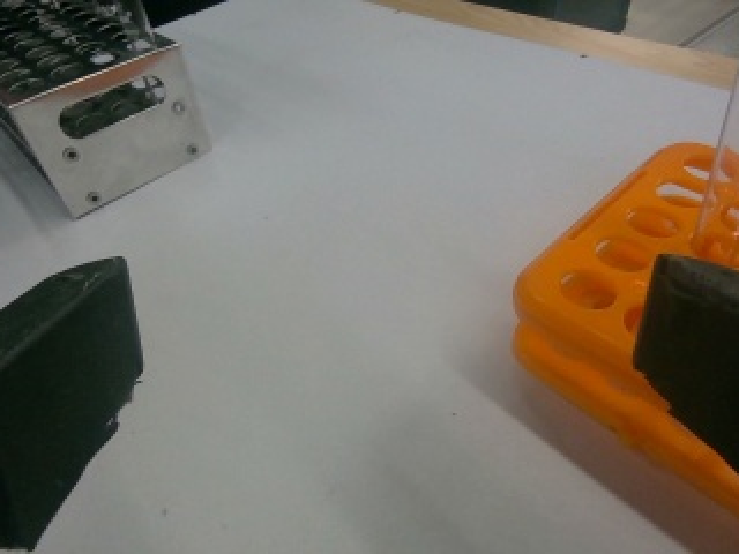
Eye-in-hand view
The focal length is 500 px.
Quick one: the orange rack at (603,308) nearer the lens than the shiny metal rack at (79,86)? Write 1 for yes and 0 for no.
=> 1
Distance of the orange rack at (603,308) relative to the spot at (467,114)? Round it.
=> approximately 22 centimetres
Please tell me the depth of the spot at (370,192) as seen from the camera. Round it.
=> approximately 29 centimetres
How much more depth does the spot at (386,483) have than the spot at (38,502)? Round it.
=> approximately 12 centimetres
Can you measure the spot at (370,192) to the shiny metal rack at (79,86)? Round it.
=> approximately 17 centimetres
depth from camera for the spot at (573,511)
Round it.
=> approximately 17 centimetres
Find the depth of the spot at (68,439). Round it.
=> approximately 6 centimetres
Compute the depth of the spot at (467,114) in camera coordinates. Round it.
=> approximately 35 centimetres
